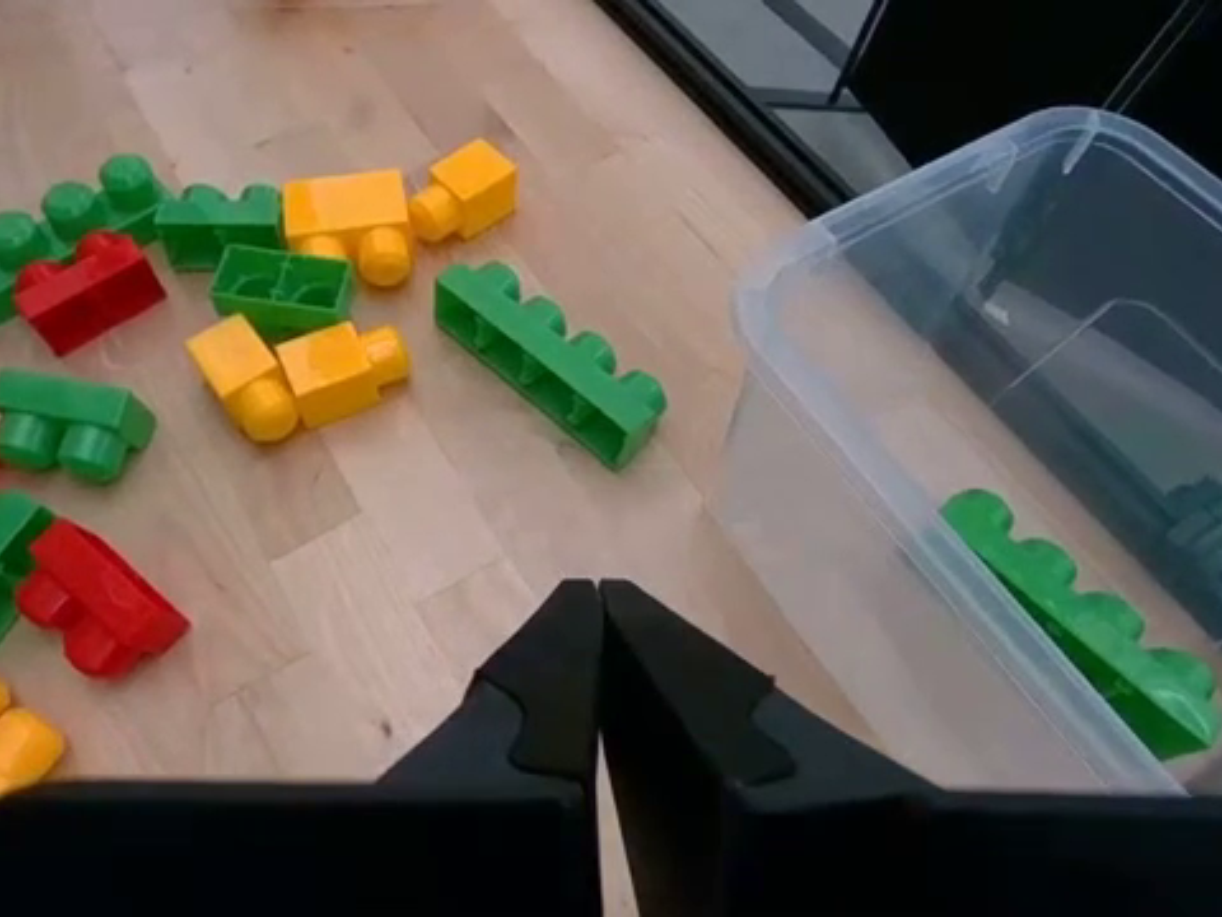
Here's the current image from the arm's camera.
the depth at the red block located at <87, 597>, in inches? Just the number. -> 12.9
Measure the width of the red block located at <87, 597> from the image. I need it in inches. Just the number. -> 1.6
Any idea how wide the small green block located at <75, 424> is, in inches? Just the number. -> 1.5
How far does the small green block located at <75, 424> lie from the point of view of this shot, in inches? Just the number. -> 14.4
